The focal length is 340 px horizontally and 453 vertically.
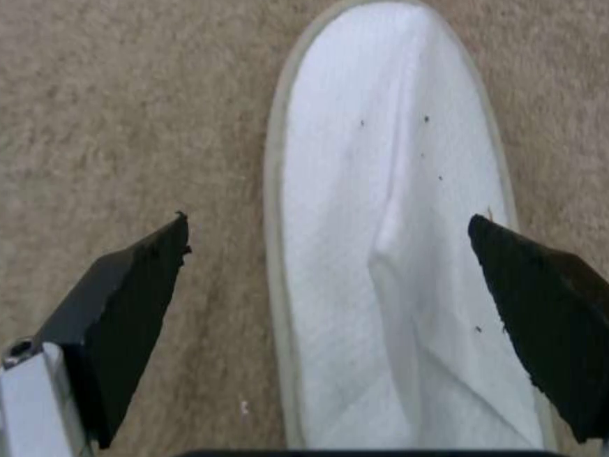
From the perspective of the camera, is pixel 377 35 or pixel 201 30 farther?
pixel 201 30

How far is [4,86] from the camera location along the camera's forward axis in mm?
168

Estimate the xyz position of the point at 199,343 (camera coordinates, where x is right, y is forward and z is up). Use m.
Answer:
(-0.041, 0.130, -0.034)

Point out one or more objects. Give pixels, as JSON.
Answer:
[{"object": "slipper", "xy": [393, 222]}]

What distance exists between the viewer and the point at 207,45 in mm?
180

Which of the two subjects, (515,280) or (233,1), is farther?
(233,1)

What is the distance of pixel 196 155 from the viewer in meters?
0.16

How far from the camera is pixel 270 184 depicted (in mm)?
147

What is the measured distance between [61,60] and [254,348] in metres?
0.16

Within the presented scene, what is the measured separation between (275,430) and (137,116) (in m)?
0.13

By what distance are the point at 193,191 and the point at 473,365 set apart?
12.7 centimetres

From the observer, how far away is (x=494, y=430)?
11.9 cm

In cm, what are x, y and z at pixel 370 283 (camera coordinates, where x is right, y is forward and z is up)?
(2.5, 12.8, -1.6)

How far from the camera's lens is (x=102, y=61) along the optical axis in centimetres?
17.5

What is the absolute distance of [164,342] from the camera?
0.425 feet

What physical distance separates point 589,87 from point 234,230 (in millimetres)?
194

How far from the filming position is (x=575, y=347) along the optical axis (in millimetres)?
80

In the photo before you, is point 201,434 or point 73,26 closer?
point 201,434
